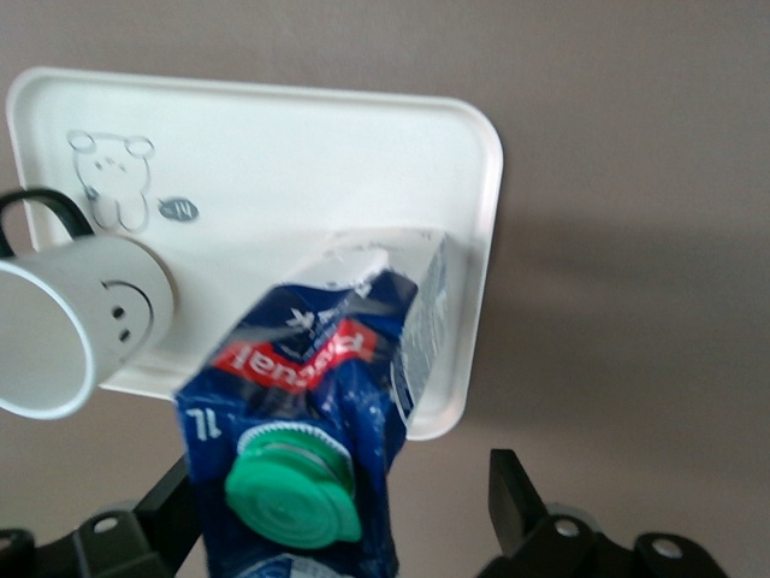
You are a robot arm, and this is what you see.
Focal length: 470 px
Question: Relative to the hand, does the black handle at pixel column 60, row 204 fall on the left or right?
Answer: left

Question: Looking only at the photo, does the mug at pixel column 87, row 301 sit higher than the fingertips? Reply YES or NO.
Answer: YES

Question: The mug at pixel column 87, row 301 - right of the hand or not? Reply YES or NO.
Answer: NO

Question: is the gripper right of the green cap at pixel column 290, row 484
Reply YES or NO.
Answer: YES

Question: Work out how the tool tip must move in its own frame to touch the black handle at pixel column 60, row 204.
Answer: left 19.4 cm; up 9.9 cm; forward 14.0 cm

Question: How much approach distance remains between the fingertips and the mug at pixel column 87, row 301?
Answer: 9.2 cm

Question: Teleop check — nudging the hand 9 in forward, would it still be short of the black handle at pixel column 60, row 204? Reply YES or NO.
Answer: NO

